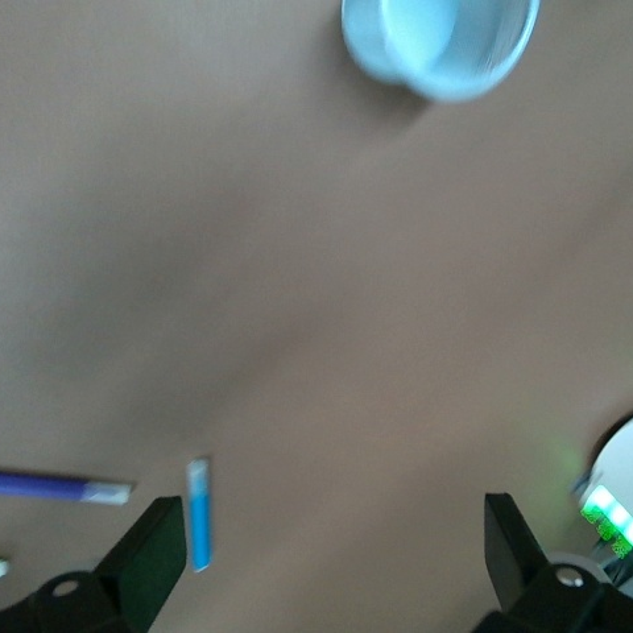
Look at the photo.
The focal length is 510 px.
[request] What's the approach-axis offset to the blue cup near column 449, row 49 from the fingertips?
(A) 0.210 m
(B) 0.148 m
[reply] (A)
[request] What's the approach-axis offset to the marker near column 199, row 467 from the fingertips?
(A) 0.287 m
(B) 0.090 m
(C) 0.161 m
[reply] (A)
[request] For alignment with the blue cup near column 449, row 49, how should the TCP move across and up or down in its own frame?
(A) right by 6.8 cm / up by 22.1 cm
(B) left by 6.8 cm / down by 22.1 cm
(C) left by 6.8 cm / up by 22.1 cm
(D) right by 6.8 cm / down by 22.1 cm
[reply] (A)
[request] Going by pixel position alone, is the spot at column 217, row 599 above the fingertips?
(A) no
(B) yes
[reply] (A)
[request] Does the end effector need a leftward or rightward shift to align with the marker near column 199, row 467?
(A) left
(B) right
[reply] (A)
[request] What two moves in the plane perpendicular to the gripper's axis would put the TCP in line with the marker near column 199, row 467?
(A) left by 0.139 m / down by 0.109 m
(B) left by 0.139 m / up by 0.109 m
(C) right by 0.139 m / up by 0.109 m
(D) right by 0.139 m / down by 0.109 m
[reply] (A)
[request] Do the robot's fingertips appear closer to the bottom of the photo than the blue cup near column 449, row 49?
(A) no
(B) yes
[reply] (B)
